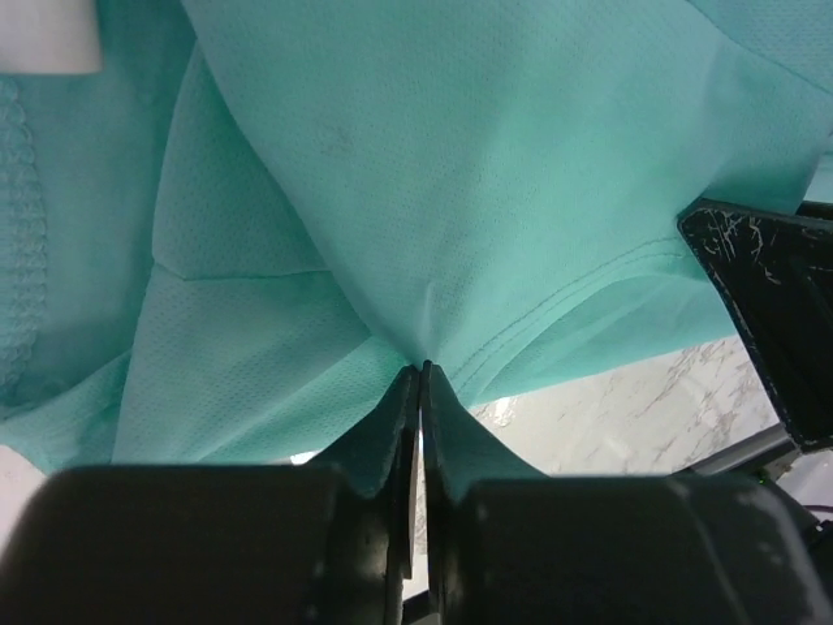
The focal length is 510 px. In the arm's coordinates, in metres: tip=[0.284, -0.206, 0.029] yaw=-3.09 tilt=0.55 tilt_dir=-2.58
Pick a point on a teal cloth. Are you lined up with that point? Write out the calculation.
Teal cloth: at (296, 198)
Going straight down, the gripper lands at: (405, 361)
Offset right in the image ≈ -0.026 m
Offset up in the image ≈ 0.058 m
Image right, in the arm's axes = (cos(yaw), sin(yaw)) = (cos(-3.09), sin(-3.09)) = (-0.999, -0.052)
Image up, in the arm's axes = (-sin(yaw), cos(yaw)) = (0.052, -0.999)
Move = offset right × image right + offset up × image up = -0.026 × (-0.999, -0.052) + 0.058 × (0.052, -0.999) = (0.029, -0.057) m
Target = tip + move = (0.284, -0.206) + (0.029, -0.057) = (0.313, -0.263) m
Distance to move = √(0.029² + (-0.057)²) = 0.064 m
Lined up (within 0.02 m)? 0.064 ≥ 0.02, so no
